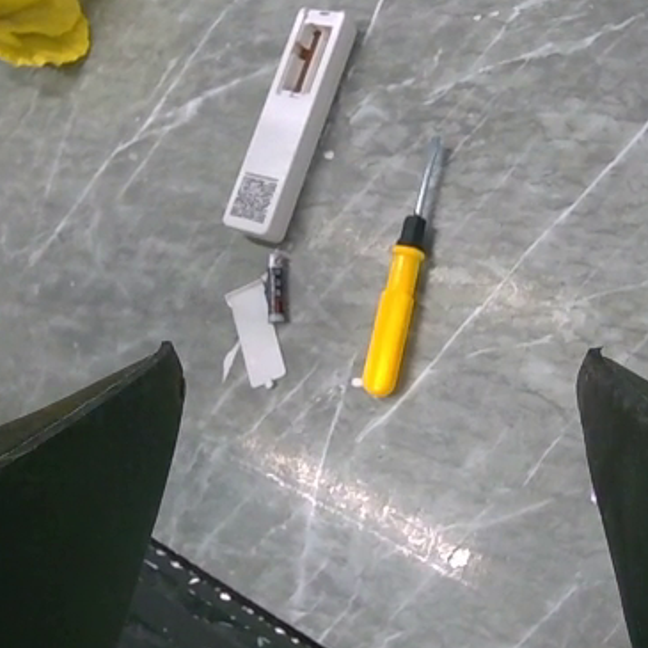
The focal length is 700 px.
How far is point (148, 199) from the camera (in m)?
0.48
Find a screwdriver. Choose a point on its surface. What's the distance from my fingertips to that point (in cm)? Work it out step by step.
Where the fingertips would meet: at (376, 371), depth ≈ 14.9 cm
Screwdriver: at (398, 297), depth ≈ 37.5 cm
Ahead = object depth - fingertip depth = 37.5 - 14.9 = 22.6 cm
Right of the fingertips ≈ 0.4 cm
Down from the fingertips ≈ -1.1 cm
Total distance = √(ahead² + right² + down²) = √(22.6² + 0.4² + (-1.1)²) = 22.6 cm
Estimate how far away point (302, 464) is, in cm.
39.2
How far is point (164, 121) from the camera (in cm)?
49.1
